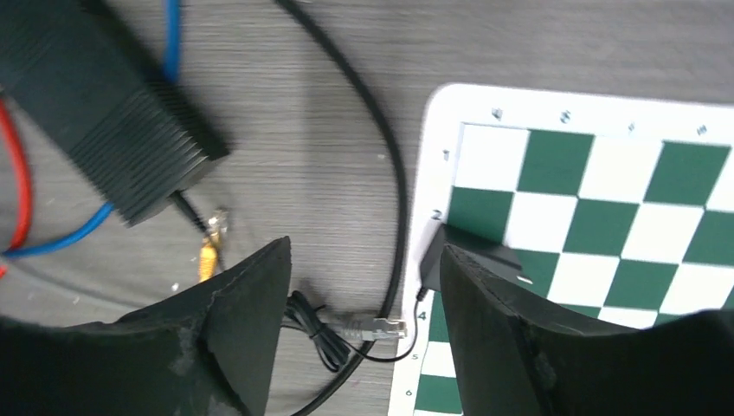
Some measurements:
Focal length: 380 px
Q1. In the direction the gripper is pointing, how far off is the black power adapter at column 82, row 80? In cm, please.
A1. 8.6 cm.

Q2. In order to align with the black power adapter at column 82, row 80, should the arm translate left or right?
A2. Left.

